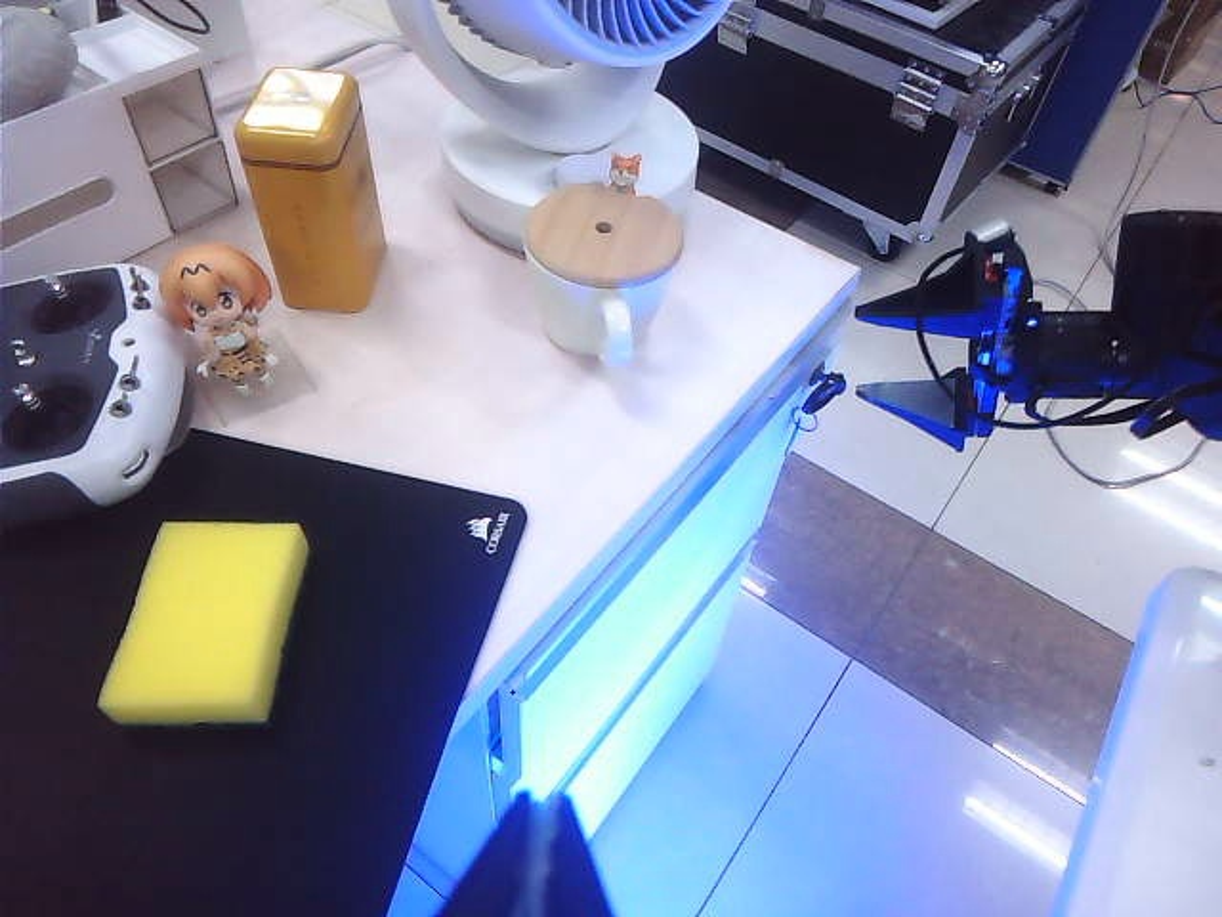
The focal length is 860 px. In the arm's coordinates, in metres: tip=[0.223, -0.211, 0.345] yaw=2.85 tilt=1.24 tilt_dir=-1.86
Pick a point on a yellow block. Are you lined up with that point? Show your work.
Yellow block: at (207, 621)
Going straight down, the gripper lands: below the image
Gap right in the image ≈ -0.191 m
Gap up in the image ≈ 0.183 m
Image right, in the arm's axes = (cos(yaw), sin(yaw)) = (cos(2.85), sin(2.85)) = (-0.958, 0.287)
Image up, in the arm's axes = (-sin(yaw), cos(yaw)) = (-0.287, -0.958)
Move = gap right × image right + gap up × image up = -0.191 × (-0.958, 0.287) + 0.183 × (-0.287, -0.958) = (0.130, -0.230) m
New position = tip + move = (0.223, -0.211) + (0.130, -0.230) = (0.353, -0.441) m
Length of the move = √(0.130² + (-0.230)²) = 0.264 m
Lined up (within 0.02 m)? 0.264 ≥ 0.02, so no
